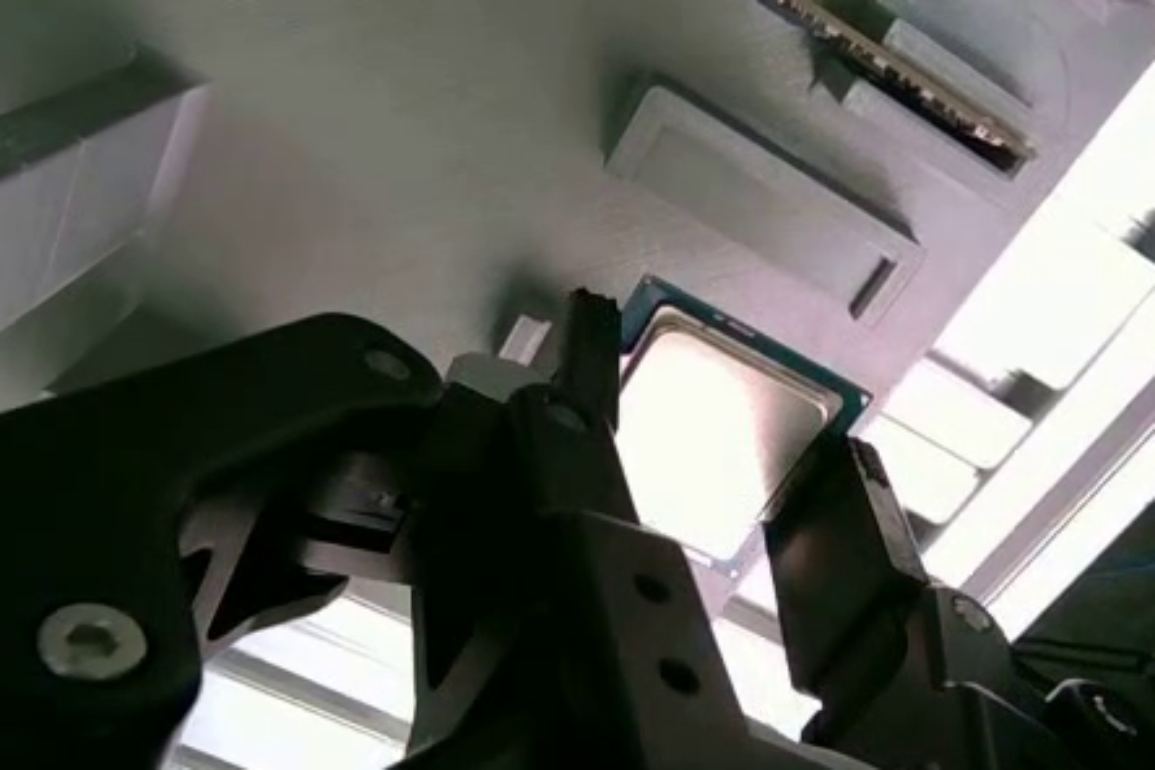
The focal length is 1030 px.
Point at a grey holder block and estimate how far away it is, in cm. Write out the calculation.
Location: (719, 172)
Opposite edges: (631, 122), (903, 286)
Apparent size = √((903 - 631)² + (286 - 122)²) = 318 px
True size ≈ 5.7 cm
Distance = focal length × true size / apparent size = 1030 × 5.7 / 318 = 18.5 cm
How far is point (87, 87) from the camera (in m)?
0.164
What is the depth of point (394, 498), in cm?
11.3
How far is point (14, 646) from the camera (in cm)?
6.5
